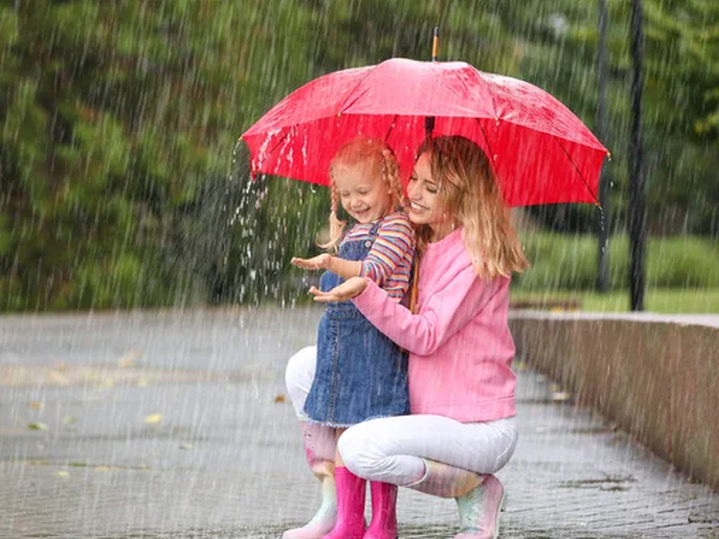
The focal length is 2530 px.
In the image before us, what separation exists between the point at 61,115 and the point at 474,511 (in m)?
46.5

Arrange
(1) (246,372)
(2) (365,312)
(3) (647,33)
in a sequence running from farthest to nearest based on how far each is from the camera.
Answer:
(3) (647,33) > (1) (246,372) > (2) (365,312)

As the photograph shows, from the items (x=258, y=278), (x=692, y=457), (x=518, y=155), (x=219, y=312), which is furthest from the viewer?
(x=258, y=278)

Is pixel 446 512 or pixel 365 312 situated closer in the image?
pixel 365 312

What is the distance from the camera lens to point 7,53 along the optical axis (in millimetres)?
53310

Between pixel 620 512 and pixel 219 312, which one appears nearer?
pixel 620 512

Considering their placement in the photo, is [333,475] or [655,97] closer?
[333,475]

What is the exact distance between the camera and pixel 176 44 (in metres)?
56.5

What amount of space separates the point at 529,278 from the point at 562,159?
154 ft

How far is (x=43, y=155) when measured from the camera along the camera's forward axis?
177 ft

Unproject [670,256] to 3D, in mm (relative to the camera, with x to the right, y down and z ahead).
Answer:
(7117, -309, 57907)

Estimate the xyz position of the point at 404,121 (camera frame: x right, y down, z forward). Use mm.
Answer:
(186, -606, 10336)

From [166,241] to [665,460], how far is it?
141ft

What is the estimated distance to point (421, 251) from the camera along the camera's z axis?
9.33m

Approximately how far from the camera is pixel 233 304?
57.5 metres

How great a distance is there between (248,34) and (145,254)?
575 centimetres

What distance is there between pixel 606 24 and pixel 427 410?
126 feet

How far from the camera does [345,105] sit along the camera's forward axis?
889 centimetres

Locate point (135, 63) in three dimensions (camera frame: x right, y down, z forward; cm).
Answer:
(-500, -461, 5636)

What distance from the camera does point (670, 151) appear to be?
7669 centimetres

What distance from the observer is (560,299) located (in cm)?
3503

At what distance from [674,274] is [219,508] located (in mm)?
46077

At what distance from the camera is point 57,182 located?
54.4m
